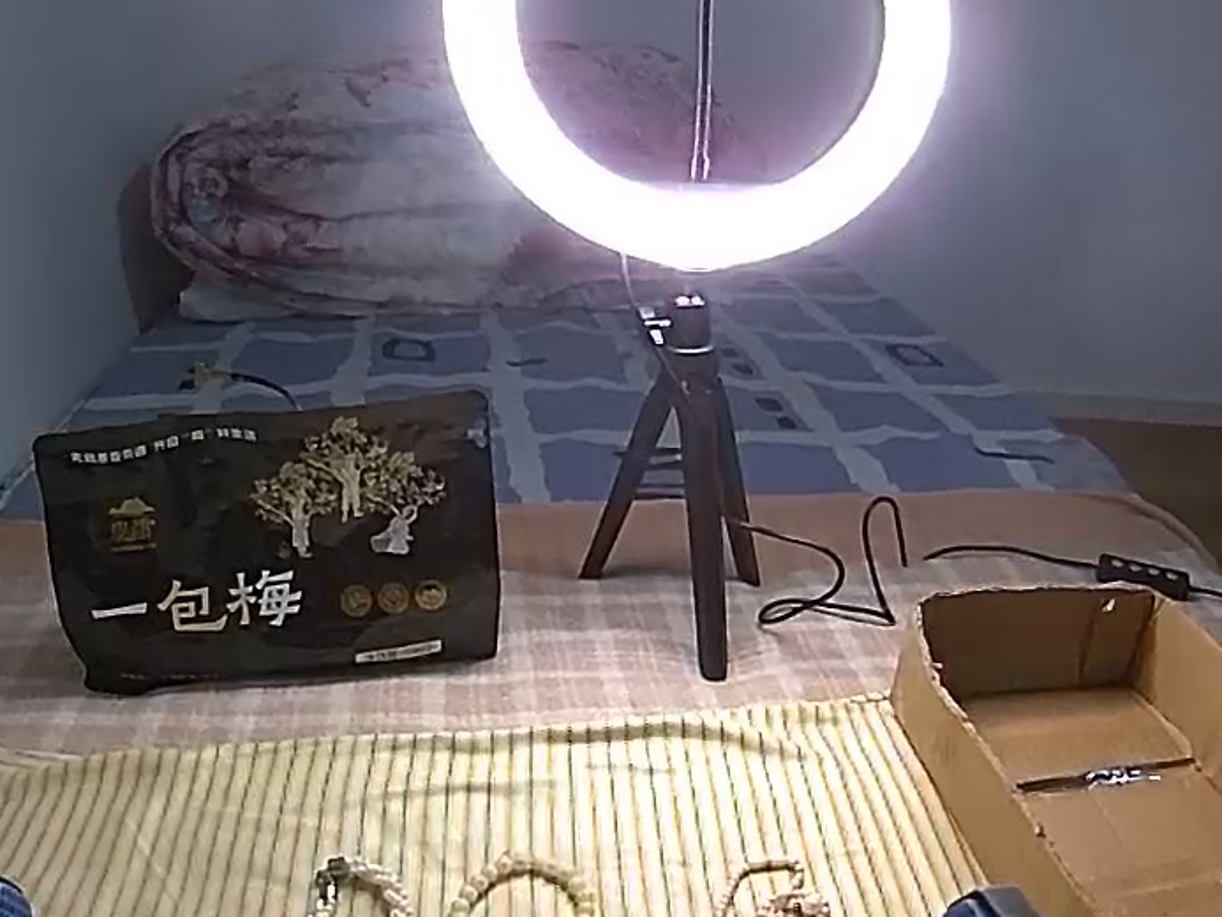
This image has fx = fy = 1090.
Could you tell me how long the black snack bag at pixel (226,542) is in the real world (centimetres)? 23.1 centimetres
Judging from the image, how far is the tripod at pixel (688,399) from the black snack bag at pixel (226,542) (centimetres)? 25.2 centimetres
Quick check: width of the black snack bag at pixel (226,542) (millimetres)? 139 millimetres
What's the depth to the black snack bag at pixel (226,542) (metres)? 0.545 metres
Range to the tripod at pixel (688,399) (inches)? 22.2 inches
